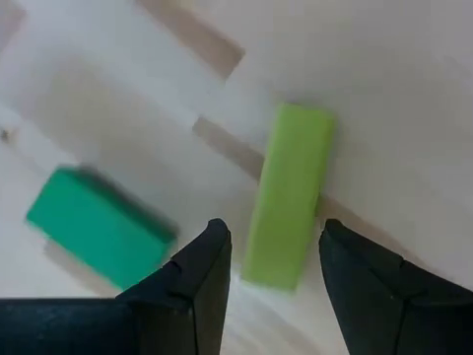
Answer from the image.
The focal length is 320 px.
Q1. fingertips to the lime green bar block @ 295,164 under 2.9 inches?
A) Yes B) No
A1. A

